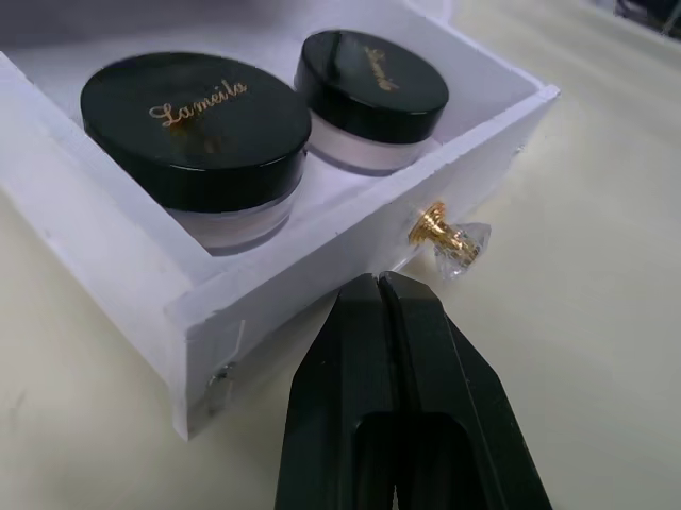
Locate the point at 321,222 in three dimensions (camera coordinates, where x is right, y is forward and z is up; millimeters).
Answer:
(-3, 72, 5)

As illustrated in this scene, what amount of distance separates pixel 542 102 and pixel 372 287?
0.304 ft

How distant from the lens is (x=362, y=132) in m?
0.13

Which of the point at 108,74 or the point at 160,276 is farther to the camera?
the point at 108,74

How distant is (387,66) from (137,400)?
124 mm

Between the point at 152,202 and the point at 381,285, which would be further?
the point at 381,285

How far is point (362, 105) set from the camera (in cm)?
12.2

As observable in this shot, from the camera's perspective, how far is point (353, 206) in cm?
7.7

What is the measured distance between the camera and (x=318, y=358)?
0.07 meters

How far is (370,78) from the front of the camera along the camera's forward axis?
0.433 ft

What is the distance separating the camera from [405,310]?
0.07 m

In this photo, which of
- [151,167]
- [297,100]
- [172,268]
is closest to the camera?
[172,268]

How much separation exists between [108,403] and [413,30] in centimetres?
16.2

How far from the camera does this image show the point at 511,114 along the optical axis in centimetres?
11.9

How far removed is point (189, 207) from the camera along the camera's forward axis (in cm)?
9.0

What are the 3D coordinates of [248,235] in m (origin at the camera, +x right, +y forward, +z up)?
(-0.023, 0.104, 0.004)

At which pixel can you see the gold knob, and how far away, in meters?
[445,234], 0.108 meters
